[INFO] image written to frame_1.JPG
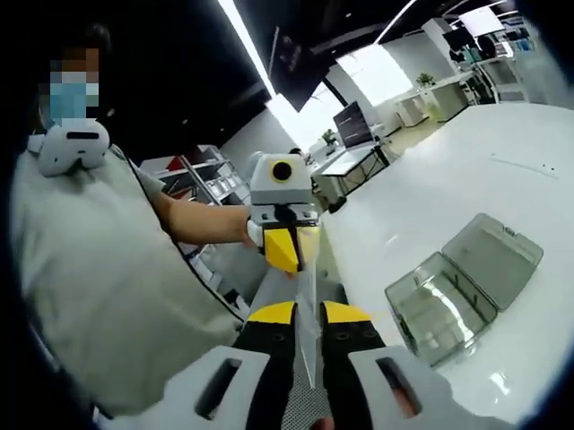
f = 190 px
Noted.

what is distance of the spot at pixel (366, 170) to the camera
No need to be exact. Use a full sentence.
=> In this image, the depth of the spot at pixel (366, 170) is roughly 1.3 m.
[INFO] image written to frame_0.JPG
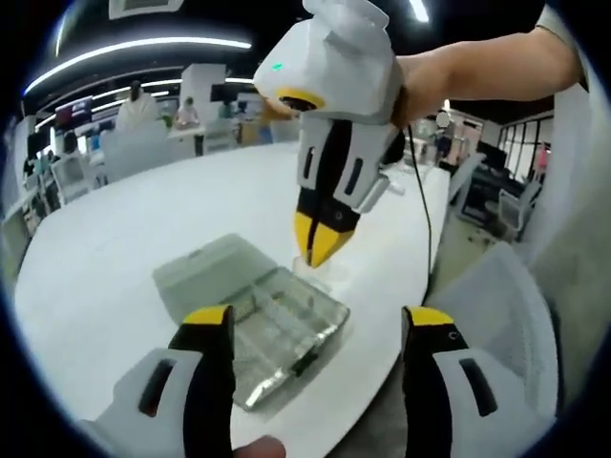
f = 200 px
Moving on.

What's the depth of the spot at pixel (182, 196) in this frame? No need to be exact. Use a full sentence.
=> The z-distance from the camera to the spot at pixel (182, 196) is 0.5 m.
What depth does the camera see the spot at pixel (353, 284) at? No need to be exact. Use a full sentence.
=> The picture puts the spot at pixel (353, 284) at a depth of 0.3 m.
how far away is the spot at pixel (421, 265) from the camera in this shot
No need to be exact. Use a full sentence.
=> The picture puts the spot at pixel (421, 265) at a depth of 0.4 m.
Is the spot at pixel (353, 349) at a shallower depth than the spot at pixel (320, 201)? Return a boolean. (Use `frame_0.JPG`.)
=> false
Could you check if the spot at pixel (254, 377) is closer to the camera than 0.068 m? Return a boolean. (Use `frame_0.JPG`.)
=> false
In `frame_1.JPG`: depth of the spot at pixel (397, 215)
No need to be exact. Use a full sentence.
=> Seen from the camera, the spot at pixel (397, 215) lies at a depth of 0.5 m.
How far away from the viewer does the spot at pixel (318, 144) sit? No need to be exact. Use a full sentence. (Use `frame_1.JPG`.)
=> Seen from the camera, the spot at pixel (318, 144) lies at a depth of 2.7 m.
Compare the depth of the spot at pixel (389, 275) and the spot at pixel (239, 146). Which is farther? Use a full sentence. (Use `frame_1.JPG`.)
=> In terms of distance to the camera, between the spot at pixel (389, 275) and the spot at pixel (239, 146) the larger belongs to the spot at pixel (239, 146).
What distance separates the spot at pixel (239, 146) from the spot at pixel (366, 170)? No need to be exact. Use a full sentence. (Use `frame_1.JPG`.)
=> The spot at pixel (366, 170) lies at a distance from the spot at pixel (239, 146) of about 4.0 m.
